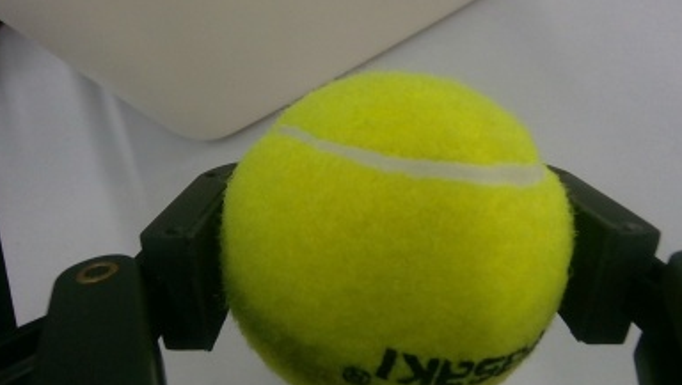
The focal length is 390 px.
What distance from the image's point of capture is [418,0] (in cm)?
19.9

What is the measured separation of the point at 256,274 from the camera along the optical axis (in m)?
0.067

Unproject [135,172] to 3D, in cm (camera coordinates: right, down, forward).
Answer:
(-12.7, -1.2, 24.3)

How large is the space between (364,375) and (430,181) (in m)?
0.033

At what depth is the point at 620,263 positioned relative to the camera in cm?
7.3

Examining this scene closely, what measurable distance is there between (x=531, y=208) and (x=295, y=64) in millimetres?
159

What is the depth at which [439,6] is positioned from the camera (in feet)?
0.701

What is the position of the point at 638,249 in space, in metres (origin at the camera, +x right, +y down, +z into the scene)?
(0.057, 0.011, 0.071)

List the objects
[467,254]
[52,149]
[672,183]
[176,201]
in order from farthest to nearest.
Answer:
1. [52,149]
2. [672,183]
3. [176,201]
4. [467,254]

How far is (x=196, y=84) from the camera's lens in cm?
17.6

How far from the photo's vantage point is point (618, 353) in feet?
0.569

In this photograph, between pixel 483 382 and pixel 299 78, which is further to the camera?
pixel 299 78

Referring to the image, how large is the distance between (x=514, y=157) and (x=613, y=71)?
7.79 inches

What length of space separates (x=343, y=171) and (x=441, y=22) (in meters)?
0.209

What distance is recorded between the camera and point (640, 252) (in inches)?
2.82

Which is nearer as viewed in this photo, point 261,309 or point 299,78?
point 261,309

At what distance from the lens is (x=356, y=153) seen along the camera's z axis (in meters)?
0.064

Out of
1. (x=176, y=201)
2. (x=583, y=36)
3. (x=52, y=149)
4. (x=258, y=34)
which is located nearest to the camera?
(x=176, y=201)

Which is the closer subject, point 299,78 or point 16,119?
point 299,78

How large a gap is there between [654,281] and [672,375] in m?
0.018

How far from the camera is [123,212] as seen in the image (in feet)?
0.776

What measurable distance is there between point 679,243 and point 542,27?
13.7 cm

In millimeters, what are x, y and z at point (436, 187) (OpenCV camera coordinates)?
(15, -1, 61)
